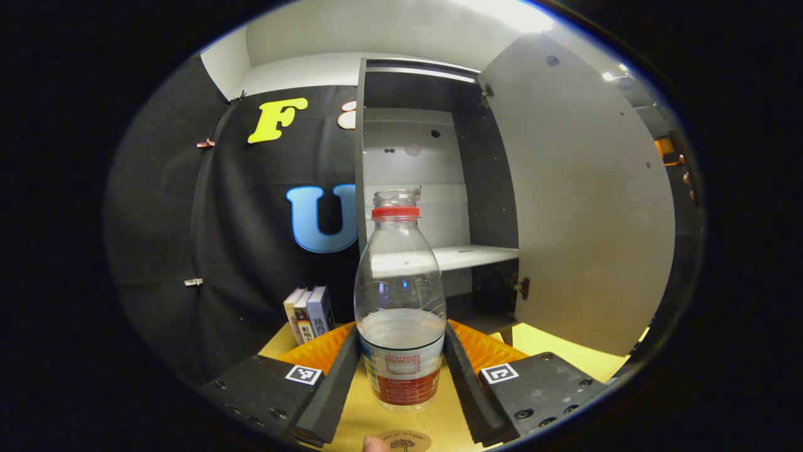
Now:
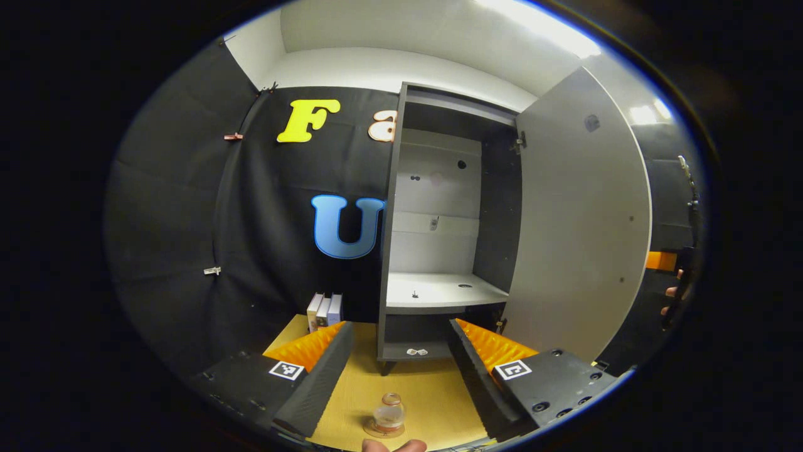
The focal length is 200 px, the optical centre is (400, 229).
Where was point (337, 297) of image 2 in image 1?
[320, 289]
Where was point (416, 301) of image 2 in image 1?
[408, 266]
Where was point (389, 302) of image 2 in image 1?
[374, 272]
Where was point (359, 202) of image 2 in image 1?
[336, 190]
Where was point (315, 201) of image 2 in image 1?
[290, 195]
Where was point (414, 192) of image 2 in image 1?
[390, 164]
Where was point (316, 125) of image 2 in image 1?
[285, 123]
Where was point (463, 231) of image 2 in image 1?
[450, 198]
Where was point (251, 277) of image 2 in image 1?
[235, 286]
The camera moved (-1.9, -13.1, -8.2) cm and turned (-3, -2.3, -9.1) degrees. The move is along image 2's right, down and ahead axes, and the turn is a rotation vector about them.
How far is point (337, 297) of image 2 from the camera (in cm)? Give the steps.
In image 1: (320, 289)
Lens distortion: too large to triangulate
Depth: about 62.3 cm
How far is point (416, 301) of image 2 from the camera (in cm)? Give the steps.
In image 1: (408, 266)
Lens distortion: too large to triangulate
Depth: about 45.2 cm
